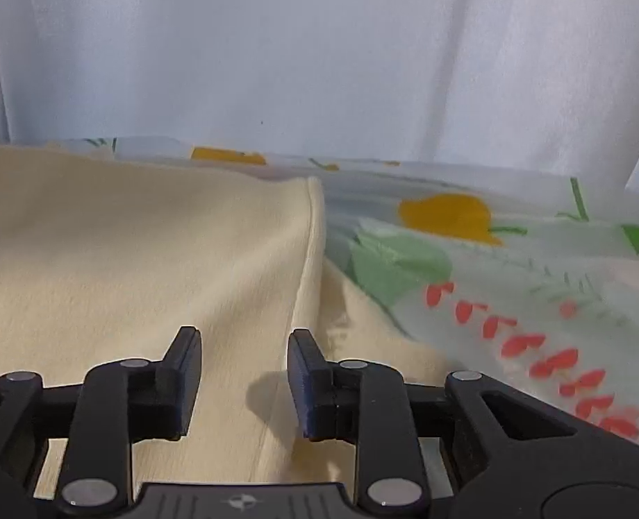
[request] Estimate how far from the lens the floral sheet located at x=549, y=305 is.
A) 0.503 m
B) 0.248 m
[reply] B)
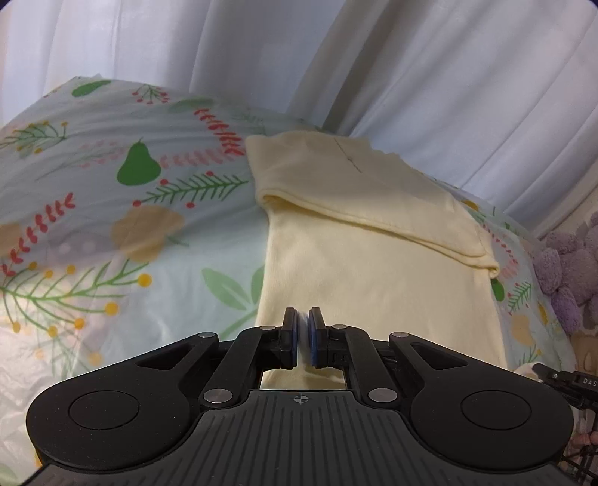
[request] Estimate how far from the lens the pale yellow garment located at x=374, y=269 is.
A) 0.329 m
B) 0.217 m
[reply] A)
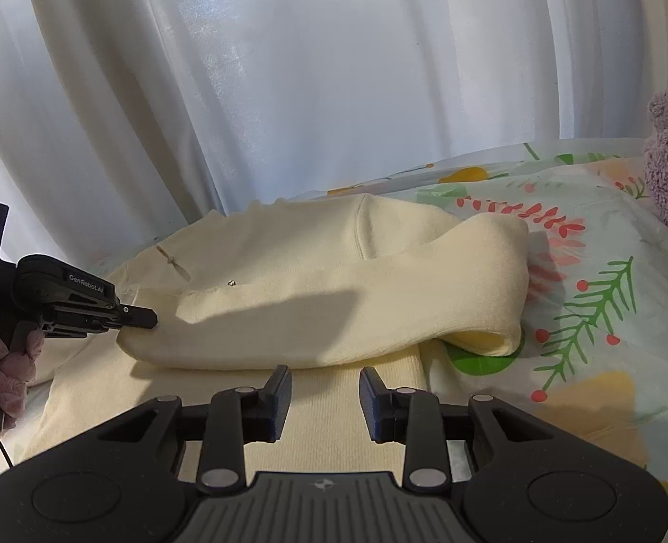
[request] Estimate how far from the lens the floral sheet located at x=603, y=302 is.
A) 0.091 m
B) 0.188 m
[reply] B)
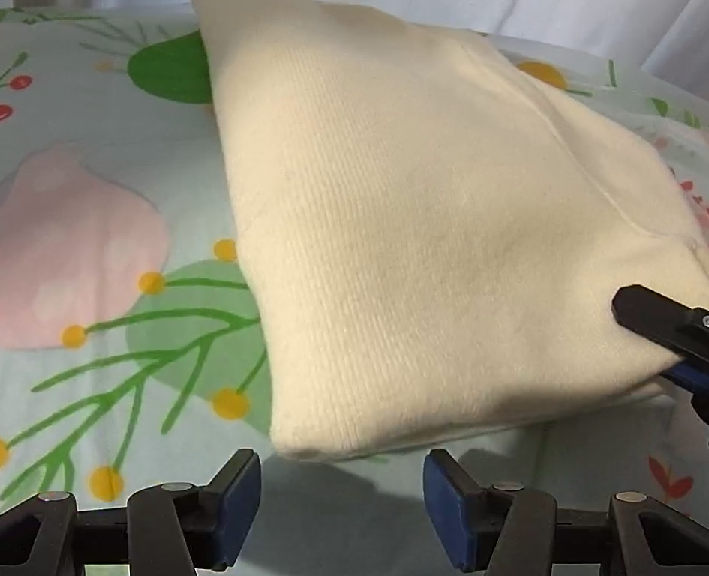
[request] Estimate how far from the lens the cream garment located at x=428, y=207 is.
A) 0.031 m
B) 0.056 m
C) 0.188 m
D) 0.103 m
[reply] C)
